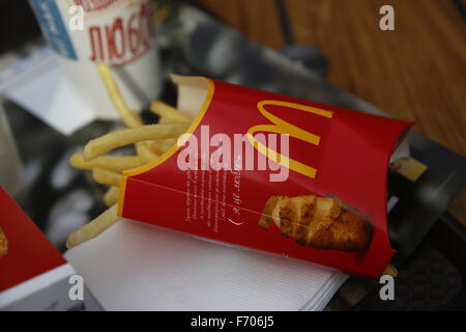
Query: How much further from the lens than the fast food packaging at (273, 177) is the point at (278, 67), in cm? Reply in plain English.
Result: Looks like 13.2 cm.
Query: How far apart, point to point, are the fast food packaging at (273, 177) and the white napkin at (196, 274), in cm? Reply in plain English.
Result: About 6.0 cm.
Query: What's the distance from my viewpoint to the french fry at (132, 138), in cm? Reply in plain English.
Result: 34.4 cm, roughly.
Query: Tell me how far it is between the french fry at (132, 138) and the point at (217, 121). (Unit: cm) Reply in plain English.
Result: roughly 4.0 cm
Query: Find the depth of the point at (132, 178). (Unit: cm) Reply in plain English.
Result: Roughly 34.7 cm from the viewpoint.
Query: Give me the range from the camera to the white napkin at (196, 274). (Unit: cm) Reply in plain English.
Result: Estimated at 35.8 cm.
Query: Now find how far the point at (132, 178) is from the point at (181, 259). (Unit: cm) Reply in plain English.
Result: They're about 4.7 cm apart.
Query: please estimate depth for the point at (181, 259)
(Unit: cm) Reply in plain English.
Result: Maybe 36.3 cm.
